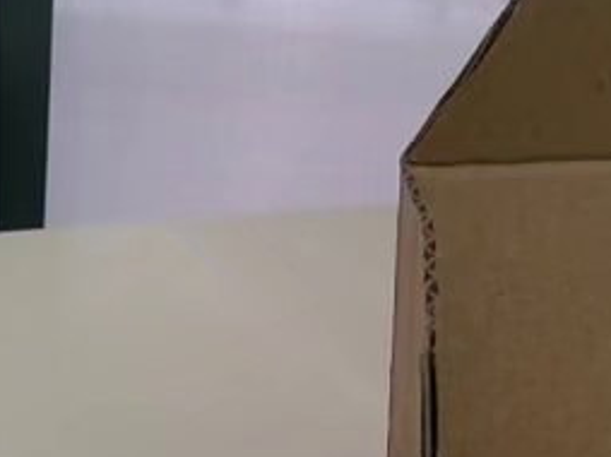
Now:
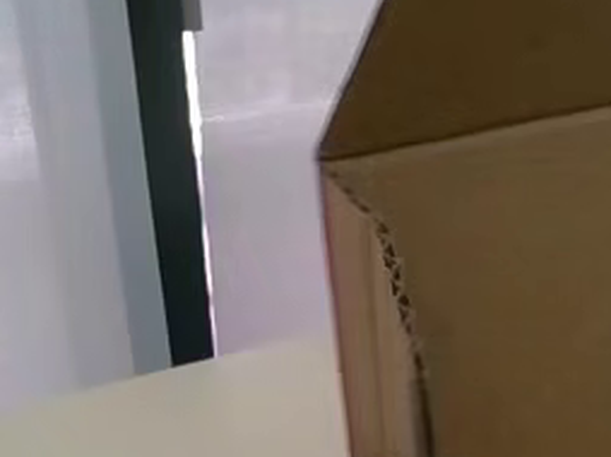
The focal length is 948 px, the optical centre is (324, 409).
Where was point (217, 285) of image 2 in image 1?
[56, 149]
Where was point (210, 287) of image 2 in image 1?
[49, 152]
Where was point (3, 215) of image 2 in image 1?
out of view
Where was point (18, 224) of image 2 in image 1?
out of view
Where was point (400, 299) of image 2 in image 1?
moved
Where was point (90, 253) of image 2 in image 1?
out of view
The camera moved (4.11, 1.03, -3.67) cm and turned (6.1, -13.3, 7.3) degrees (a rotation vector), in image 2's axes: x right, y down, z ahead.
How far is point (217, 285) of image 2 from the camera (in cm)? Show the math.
In image 1: (56, 149)
Lens distortion: small
With the camera's turn undone = (56, 149) rotated by (-6.1, 13.3, -7.3) degrees = (263, 283)
Parallax in x = 263 − 217 = 46 px
Pixels from centre = 263 − 324 = -61 px
Depth = (focal length × move right − pixels from centre × move ahead) / parallax = (948 × 4.11 − (-61) × (-3.67)) / 46 = (3896.28 − 223.87) / 46 = 3672.41 / 46 = 79.8 cm
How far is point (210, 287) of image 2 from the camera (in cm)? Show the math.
In image 1: (49, 152)
Lens distortion: small
With the camera's turn undone = (49, 152) rotated by (-6.1, 13.3, -7.3) degrees = (257, 287)
Parallax in x = 257 − 210 = 47 px
Pixels from centre = 257 − 324 = -67 px
Depth = (focal length × move right − pixels from centre × move ahead) / parallax = (948 × 4.11 − (-67) × (-3.67)) / 47 = (3896.28 − 245.89) / 47 = 3650.39 / 47 = 77.7 cm
